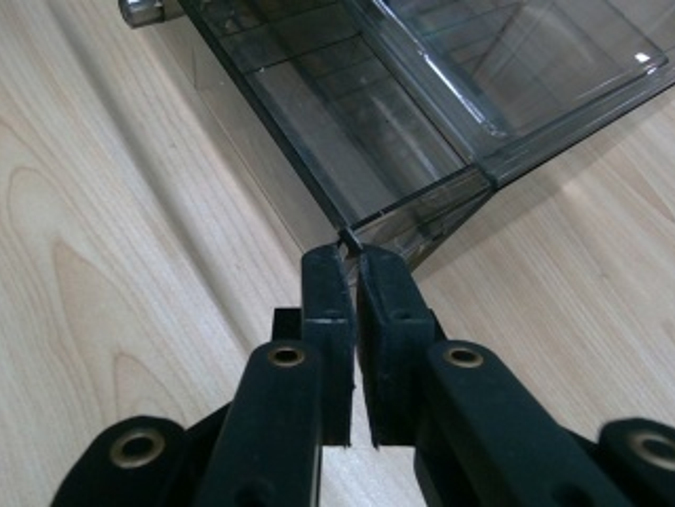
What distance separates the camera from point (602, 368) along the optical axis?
217 mm

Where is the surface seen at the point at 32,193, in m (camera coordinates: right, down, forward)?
(-0.135, -0.027, 0.193)

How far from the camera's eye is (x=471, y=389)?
0.063 m

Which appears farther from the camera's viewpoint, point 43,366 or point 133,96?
point 133,96

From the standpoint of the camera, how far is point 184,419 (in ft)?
0.563

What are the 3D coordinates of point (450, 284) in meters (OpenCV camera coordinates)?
(0.052, 0.014, 0.217)

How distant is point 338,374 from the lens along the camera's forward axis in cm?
7.8

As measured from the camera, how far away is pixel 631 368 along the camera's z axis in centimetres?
22.0

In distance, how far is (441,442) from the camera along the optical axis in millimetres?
67

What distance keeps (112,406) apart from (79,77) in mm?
162

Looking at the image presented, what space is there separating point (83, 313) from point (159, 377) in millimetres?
41

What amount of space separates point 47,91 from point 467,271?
0.221 m

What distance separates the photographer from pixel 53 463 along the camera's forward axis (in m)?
0.157

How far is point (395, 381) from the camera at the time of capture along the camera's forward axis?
7.7 cm

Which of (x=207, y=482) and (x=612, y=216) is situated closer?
(x=207, y=482)

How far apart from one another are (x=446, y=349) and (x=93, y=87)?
0.225m

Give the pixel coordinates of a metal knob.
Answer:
(140, 11)
